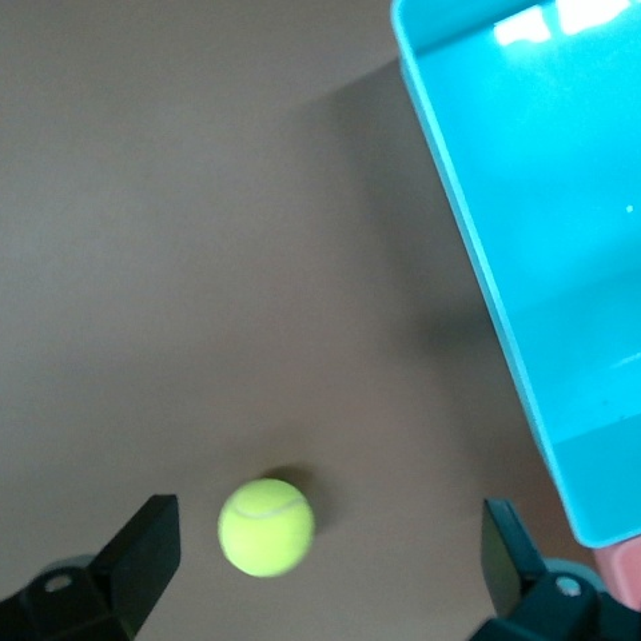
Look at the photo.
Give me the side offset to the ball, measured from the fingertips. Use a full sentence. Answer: Lining my fingers up with the ball takes a sideways move of 5.8 centimeters to the left.
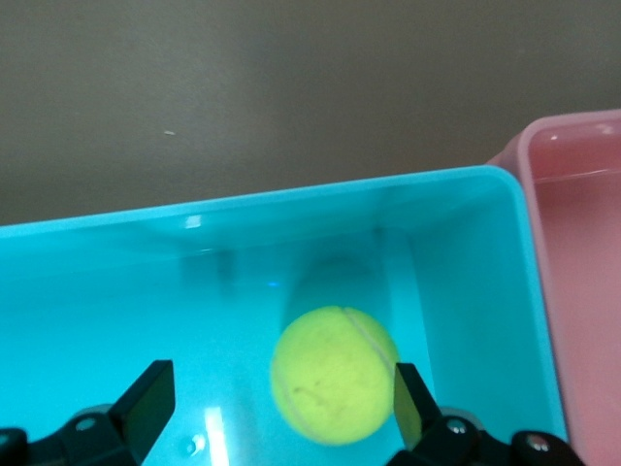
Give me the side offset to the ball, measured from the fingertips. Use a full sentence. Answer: Lining my fingers up with the ball takes a sideways move of 2.1 centimeters to the right.
